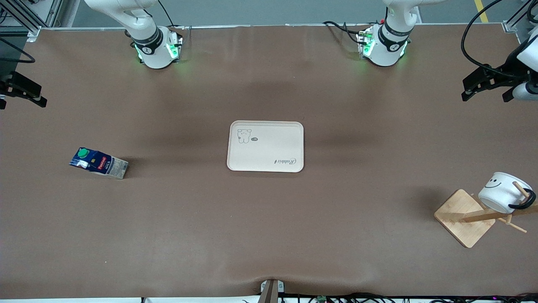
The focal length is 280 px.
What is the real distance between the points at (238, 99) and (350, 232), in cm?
71.4
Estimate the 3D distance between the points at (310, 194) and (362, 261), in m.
0.29
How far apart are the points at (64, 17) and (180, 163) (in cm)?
227.8
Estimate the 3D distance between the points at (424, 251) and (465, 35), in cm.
104.3
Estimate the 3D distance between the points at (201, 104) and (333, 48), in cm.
67.1
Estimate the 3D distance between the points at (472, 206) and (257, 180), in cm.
81.0
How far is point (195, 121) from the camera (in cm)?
118.9
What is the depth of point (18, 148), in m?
1.16
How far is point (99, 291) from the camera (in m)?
0.96
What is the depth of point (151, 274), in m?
0.98
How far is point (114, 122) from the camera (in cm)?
119.1
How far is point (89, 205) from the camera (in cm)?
107.0
